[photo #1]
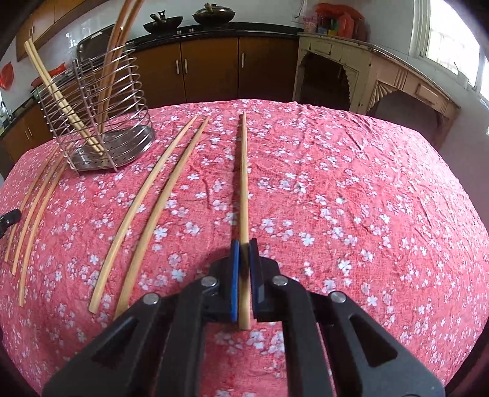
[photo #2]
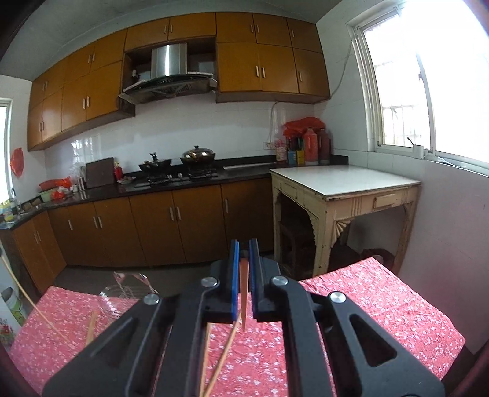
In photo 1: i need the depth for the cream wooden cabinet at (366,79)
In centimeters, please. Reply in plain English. Seen from the camera, the cream wooden cabinet at (366,79) lies at a depth of 42.8 centimetres.
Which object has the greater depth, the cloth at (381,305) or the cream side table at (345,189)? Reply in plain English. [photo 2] Of the cloth at (381,305) and the cream side table at (345,189), the one farther from the camera is the cream side table.
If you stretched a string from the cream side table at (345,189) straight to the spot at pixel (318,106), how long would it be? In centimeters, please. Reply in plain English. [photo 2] The actual distance between the cream side table at (345,189) and the spot at pixel (318,106) is close to 154.9 centimetres.
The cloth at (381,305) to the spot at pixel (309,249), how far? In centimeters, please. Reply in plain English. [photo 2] Measured in 3D, the distance from the cloth at (381,305) to the spot at pixel (309,249) is 84.5 centimetres.
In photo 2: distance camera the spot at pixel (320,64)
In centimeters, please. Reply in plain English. The distance between the lens and the spot at pixel (320,64) is 144.7 centimetres.
